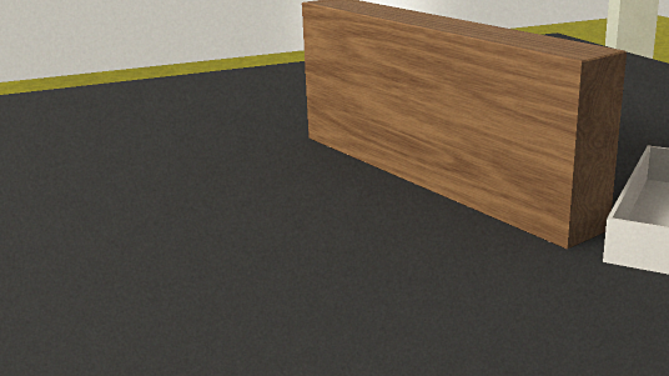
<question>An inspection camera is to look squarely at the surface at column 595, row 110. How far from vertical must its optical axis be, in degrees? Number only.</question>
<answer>90</answer>
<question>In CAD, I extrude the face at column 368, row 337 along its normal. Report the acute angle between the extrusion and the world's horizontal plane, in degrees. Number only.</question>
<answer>90</answer>
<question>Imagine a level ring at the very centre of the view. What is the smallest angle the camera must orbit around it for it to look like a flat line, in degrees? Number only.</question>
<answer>22</answer>
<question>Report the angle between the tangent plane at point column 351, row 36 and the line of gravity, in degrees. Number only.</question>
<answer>0</answer>
